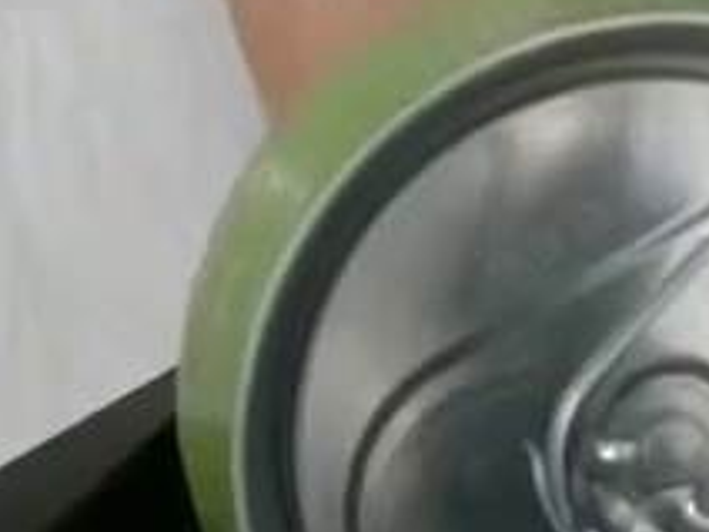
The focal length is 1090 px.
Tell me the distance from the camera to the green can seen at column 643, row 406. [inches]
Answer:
3 in
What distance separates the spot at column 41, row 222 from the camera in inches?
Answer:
13 in
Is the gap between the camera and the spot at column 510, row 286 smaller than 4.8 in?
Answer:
yes
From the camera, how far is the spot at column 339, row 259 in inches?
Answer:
3 in
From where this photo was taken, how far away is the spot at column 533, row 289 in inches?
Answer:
3 in
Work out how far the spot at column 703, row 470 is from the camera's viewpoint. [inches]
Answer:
3 in
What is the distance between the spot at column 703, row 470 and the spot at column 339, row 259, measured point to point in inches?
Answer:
1 in
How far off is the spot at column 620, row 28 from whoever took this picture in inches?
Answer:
3 in
